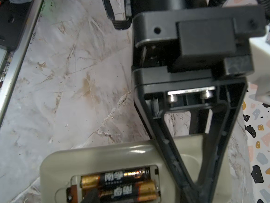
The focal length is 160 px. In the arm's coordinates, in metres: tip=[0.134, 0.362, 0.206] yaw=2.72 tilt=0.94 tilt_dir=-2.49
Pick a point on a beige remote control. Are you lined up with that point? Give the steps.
Beige remote control: pixel (114, 157)
Going straight down, the gripper lands at: (132, 194)
Error right in the picture ~ -0.011 m
Error up in the picture ~ 0.020 m
Picture right, in the arm's axes = (cos(yaw), sin(yaw)) = (cos(2.72), sin(2.72)) = (-0.912, 0.409)
Picture up, in the arm's axes = (-sin(yaw), cos(yaw)) = (-0.409, -0.912)
Move = error right * picture right + error up * picture up = -0.011 * (-0.912, 0.409) + 0.020 * (-0.409, -0.912) = (0.002, -0.023) m
Target = tip + move = (0.134, 0.362) + (0.002, -0.023) = (0.136, 0.339) m
Length of the move = sqrt(0.002**2 + (-0.023)**2) = 0.023 m
Lined up (within 0.02 m)? 0.023 >= 0.02, so no
